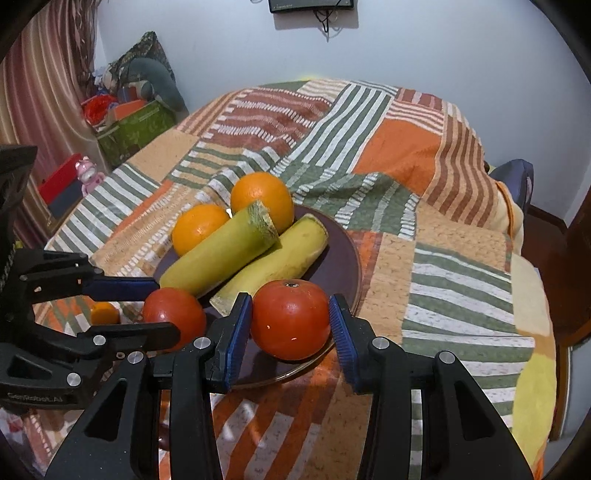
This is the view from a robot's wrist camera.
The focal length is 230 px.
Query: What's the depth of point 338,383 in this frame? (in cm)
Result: 13.0 cm
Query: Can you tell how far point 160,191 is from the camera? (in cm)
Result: 33.7 cm
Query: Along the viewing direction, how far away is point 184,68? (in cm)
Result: 102.3 cm
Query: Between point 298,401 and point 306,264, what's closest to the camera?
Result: point 298,401
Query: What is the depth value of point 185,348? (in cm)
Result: 7.2 cm
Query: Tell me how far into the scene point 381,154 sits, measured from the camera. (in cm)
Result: 29.3 cm
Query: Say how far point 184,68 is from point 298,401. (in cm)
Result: 167.4 cm
